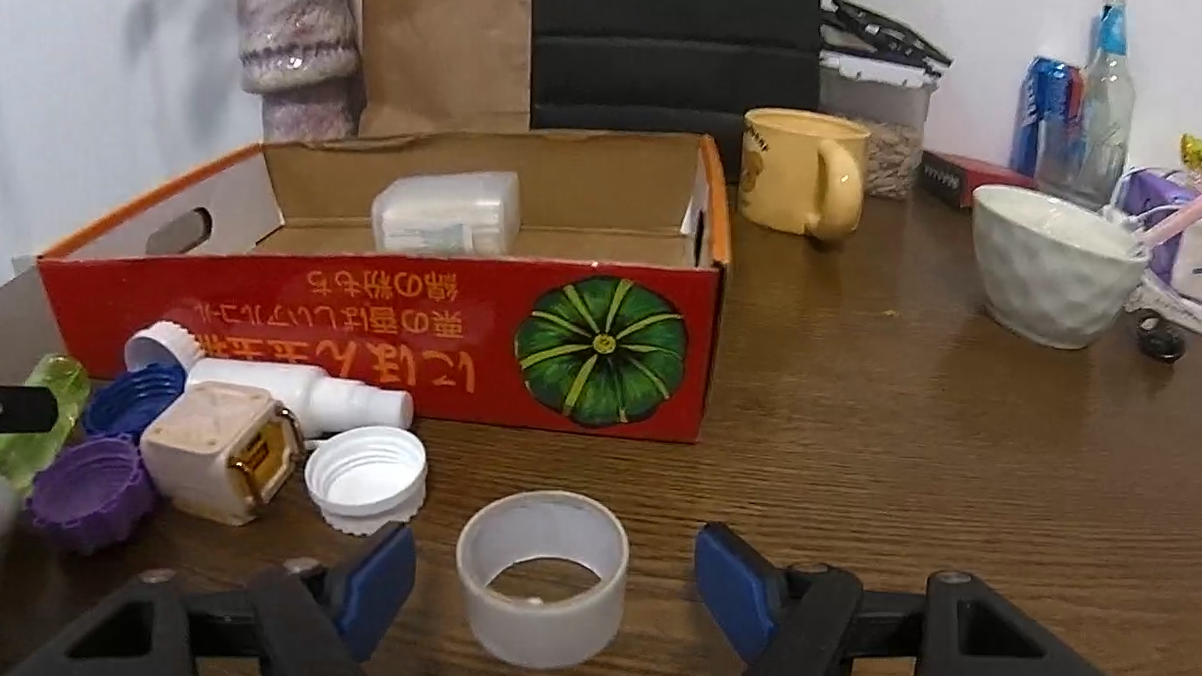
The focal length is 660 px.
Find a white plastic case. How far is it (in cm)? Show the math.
Location: (445, 223)
Edges: (371, 216), (519, 212)
Apparent span = √((519 - 371)² + (216 - 212)²) = 148 px
Physical span ≈ 9.1 cm
Distance = focal length · physical span / apparent span = 660 · 9.1 / 148 = 40.6 cm
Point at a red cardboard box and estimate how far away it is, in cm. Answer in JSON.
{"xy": [379, 316], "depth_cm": 23.2}
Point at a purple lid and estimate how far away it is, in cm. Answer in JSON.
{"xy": [91, 493], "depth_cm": 19.3}
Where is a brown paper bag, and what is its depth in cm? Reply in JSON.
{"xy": [450, 24], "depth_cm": 57.9}
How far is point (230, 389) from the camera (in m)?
0.220
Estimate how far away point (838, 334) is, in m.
0.313
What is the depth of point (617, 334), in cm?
21.9
